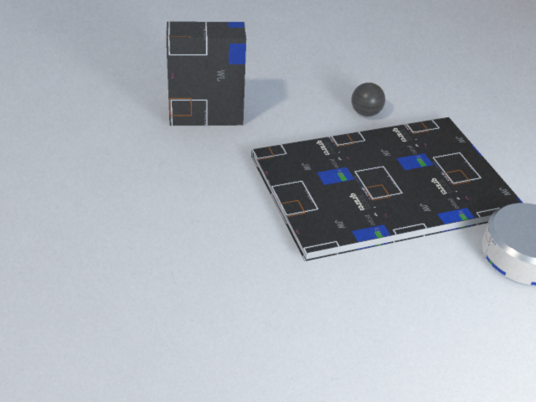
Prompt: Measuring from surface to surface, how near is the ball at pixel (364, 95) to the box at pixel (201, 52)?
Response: 127 millimeters.

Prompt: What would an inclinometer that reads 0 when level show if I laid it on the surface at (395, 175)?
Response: 0°.

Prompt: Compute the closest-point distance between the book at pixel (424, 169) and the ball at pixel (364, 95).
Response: 26 millimeters.

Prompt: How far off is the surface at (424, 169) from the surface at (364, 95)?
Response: 120 millimeters.

